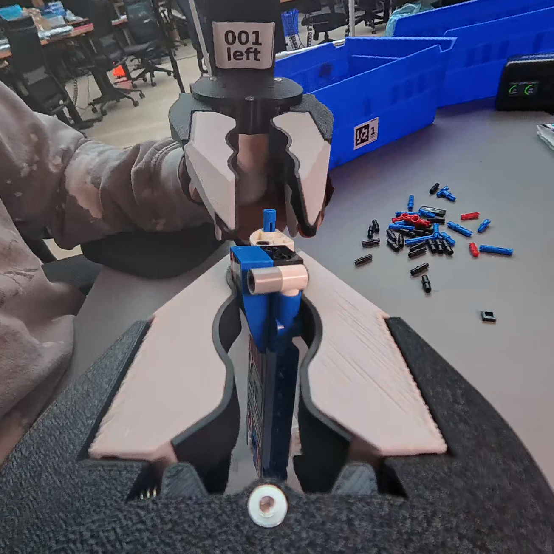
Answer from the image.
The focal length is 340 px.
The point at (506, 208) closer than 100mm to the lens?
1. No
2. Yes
1. No

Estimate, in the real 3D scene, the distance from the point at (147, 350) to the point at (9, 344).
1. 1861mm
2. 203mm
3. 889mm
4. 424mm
2. 203mm

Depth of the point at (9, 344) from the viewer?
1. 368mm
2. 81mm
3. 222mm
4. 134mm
3. 222mm

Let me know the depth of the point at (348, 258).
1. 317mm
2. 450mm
1. 317mm

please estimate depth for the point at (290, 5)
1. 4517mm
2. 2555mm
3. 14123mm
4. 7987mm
2. 2555mm

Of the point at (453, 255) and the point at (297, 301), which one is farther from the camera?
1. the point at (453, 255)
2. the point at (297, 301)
1. the point at (453, 255)

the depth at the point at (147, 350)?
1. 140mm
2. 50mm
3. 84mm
3. 84mm

